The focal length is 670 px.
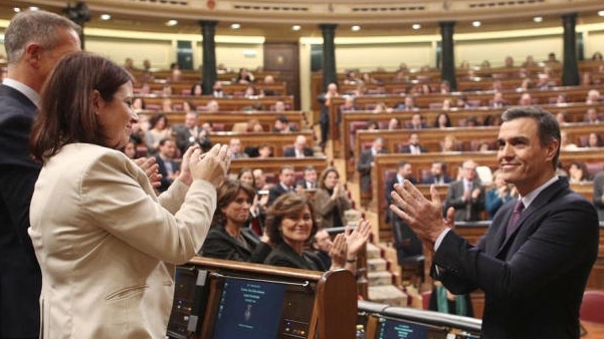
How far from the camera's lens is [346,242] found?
230 cm

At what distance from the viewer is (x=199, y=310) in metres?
1.93

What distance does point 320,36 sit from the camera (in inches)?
568

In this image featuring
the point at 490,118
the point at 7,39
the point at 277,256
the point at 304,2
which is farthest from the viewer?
the point at 304,2

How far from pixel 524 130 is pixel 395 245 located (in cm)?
456

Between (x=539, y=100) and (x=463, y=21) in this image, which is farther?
(x=463, y=21)

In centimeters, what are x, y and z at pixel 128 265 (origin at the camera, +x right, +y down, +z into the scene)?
(-30, 17, 116)

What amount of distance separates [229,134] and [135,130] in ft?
4.38

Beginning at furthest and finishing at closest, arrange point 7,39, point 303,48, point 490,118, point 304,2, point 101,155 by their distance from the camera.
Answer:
1. point 303,48
2. point 304,2
3. point 490,118
4. point 7,39
5. point 101,155

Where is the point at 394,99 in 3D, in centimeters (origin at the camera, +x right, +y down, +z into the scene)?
(141, -107, 1040)

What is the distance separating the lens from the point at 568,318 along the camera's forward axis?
5.12 feet

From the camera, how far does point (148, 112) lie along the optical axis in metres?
8.38

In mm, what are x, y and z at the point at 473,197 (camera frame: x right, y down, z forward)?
(1557, 250, 6212)

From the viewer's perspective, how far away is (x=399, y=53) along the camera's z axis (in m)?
15.1

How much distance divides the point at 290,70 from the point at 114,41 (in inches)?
150

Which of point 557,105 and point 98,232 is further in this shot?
point 557,105

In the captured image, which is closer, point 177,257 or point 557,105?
point 177,257

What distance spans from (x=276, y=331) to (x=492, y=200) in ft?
15.5

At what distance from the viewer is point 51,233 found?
1.14m

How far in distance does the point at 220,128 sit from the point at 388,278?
369cm

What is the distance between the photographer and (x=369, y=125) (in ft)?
29.1

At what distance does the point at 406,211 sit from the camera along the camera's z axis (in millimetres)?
1575

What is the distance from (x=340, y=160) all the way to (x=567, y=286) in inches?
323
